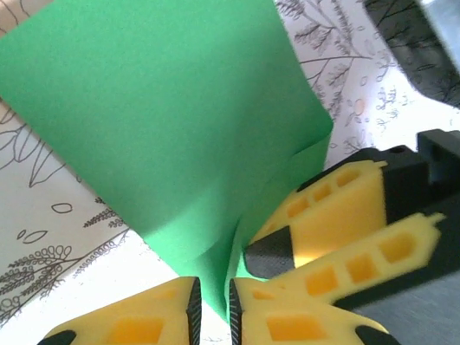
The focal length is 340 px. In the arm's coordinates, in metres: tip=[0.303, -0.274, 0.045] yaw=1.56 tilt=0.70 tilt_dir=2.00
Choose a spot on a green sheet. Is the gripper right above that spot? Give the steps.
Green sheet: pixel (158, 76)
Spot straight below the gripper: (160, 255)
Gap right in the image: about 0.000 m
Gap up in the image: about 0.061 m
Image right, in the arm's axes = (cos(yaw), sin(yaw)) = (cos(1.56), sin(1.56)) = (0.011, 1.000)
Image up, in the arm's axes = (-sin(yaw), cos(yaw)) = (-1.000, 0.011)
Move = gap right * image right + gap up * image up = 0.000 * (0.011, 1.000) + 0.061 * (-1.000, 0.011) = (-0.061, 0.001) m
New position = tip + move = (0.303, -0.274) + (-0.061, 0.001) = (0.242, -0.273) m
Length of the move = sqrt((-0.061)^2 + 0.001^2) = 0.061 m
Lined up (within 0.02 m)? 0.061 >= 0.02, so no
